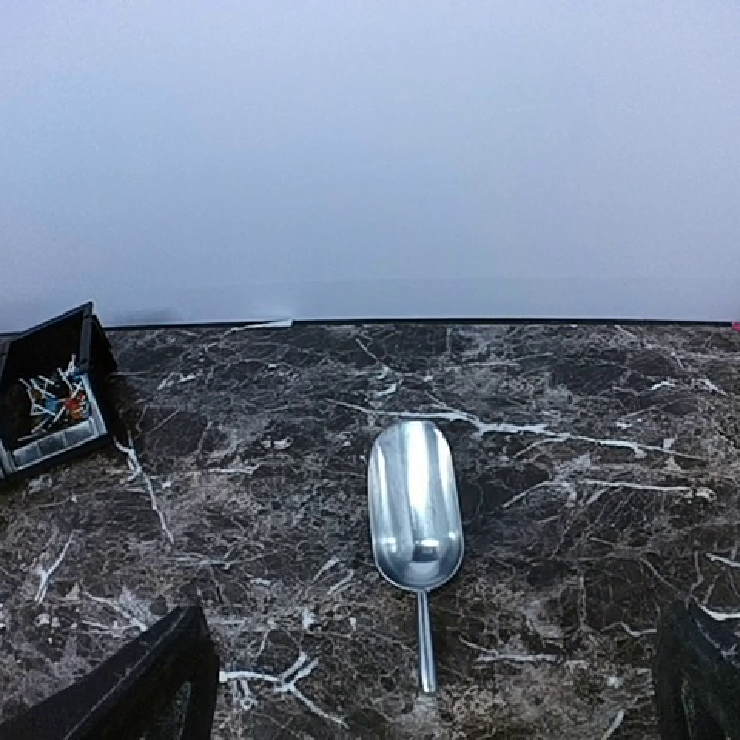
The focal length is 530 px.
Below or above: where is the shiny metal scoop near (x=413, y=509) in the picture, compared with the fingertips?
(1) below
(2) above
2
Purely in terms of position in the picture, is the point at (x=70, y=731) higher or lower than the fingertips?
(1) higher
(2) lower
2
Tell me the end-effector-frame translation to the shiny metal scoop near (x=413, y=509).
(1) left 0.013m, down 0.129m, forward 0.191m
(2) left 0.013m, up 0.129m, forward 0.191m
1
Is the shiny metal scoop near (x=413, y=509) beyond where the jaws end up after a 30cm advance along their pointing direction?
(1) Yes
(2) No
2
